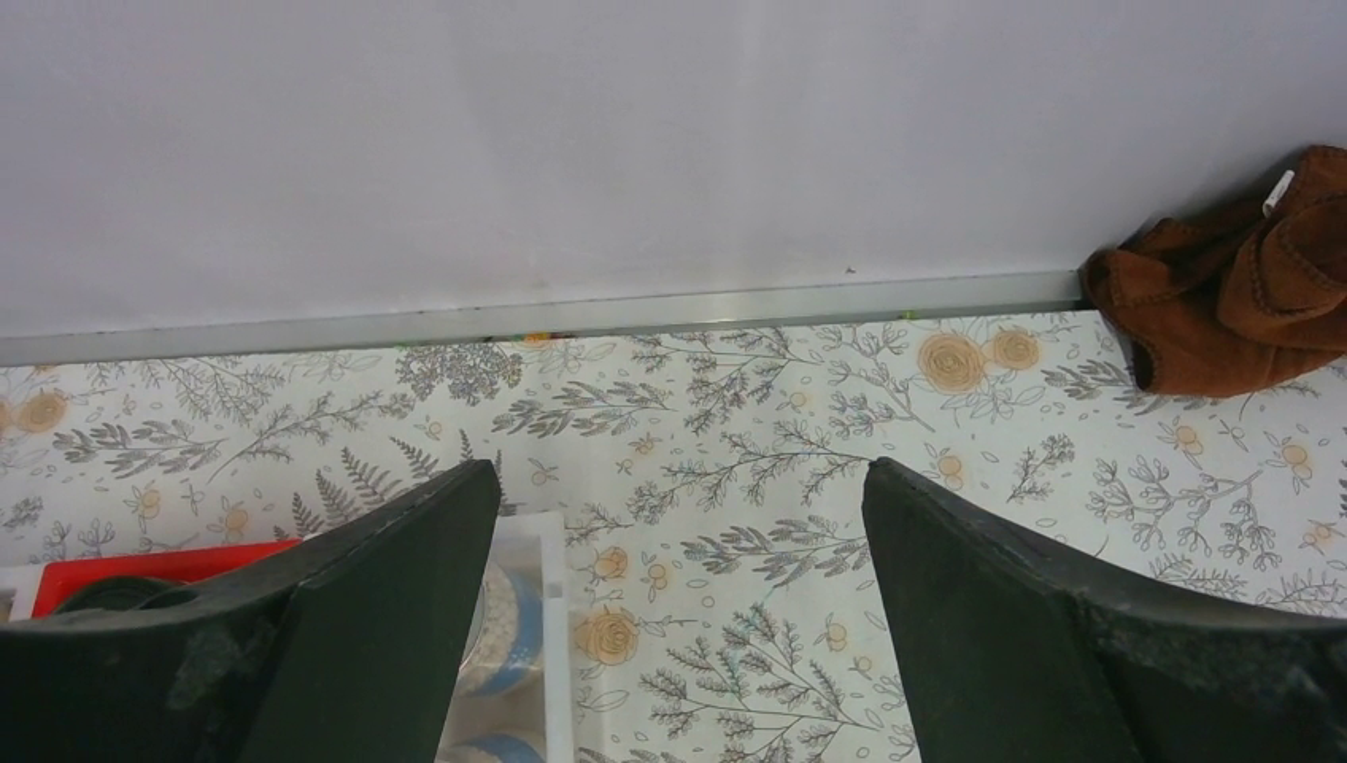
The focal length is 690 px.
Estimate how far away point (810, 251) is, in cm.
42.1
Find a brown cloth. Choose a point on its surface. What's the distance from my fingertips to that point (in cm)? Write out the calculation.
Where the fingertips would meet: at (676, 474), depth ≈ 14.9 cm
Brown cloth: at (1222, 293), depth ≈ 37.5 cm
Forward = object depth − fingertip depth = 37.5 − 14.9 = 22.6 cm
Right of the fingertips ≈ 30.1 cm
Down from the fingertips ≈ -7.1 cm
Distance = √(forward² + right² + down²) = √(22.6² + 30.1² + (-7.1)²) = 38.3 cm
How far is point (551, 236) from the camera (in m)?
0.392
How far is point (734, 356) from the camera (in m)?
0.427
